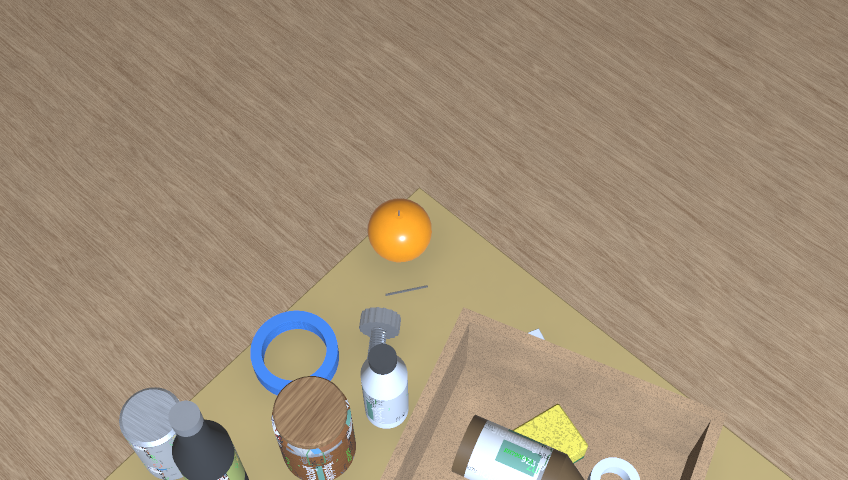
depth from camera for the point at (583, 106) Answer: About 2.34 metres
What is the distance between the camera and the bolt @ (379, 325)? Answer: About 1.32 metres
From the camera's point of view, is the point at (549, 431) or the point at (0, 251) farther away? Answer: The point at (0, 251)
The can @ (151, 430) and the point at (145, 9): which one is nearer to the camera? Answer: The can @ (151, 430)
Quick check: how far is the bolt @ (379, 325) from the point at (677, 371)? Answer: About 0.90 metres
quick q: the point at (677, 371) farther from cam than the bottle @ (202, 446)? Answer: Yep
Is the separation between the point at (505, 456) and the camera under 0.55 metres? Answer: Nope
